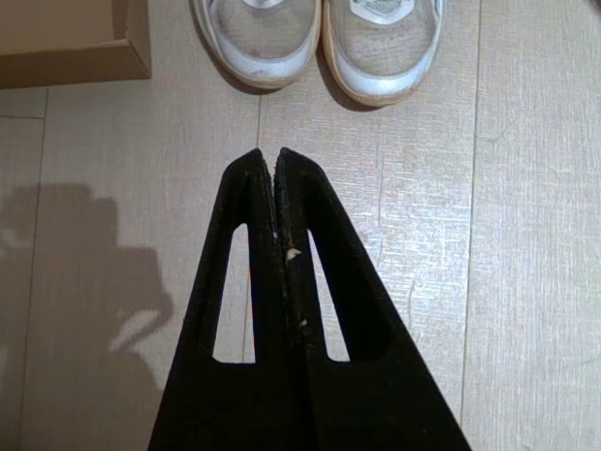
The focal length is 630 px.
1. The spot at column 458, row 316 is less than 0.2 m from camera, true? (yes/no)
no
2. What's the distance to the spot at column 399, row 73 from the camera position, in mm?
About 546 mm.
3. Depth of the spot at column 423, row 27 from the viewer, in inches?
Around 21.7 in.
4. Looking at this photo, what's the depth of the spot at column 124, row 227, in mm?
The camera is 579 mm from the spot at column 124, row 227.
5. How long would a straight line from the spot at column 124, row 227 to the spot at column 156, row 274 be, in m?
Approximately 0.054 m.
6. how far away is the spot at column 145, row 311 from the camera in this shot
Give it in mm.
Roughly 582 mm from the viewpoint.
